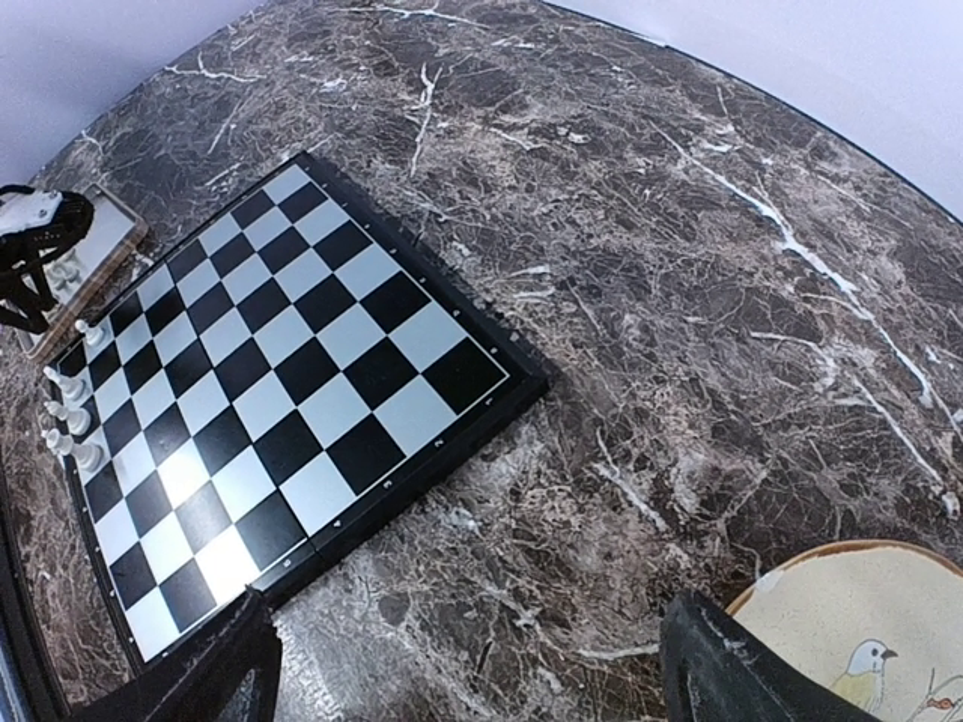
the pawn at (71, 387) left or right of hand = left
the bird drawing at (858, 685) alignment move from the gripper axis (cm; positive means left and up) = -18, -11
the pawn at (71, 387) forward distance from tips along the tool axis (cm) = 20
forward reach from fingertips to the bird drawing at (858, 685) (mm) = 16
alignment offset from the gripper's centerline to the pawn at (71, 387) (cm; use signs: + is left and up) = 29, -6
